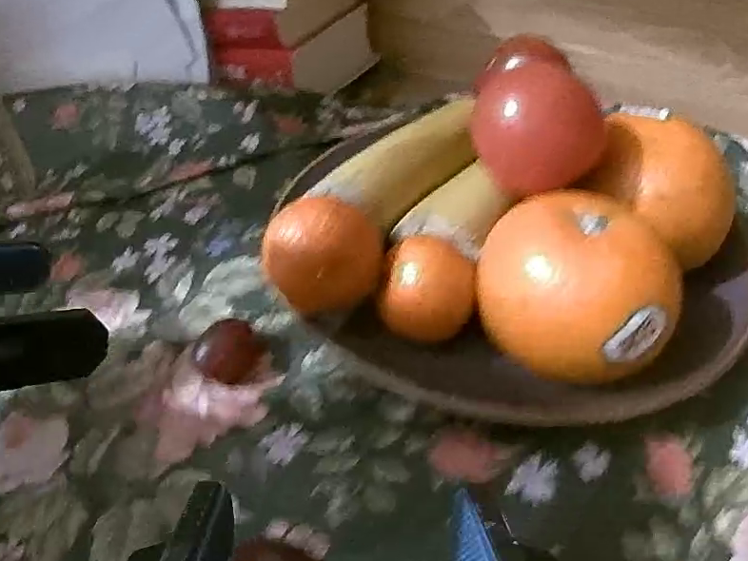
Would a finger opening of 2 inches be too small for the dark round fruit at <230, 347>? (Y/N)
N
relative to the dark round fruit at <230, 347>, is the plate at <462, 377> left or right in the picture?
right
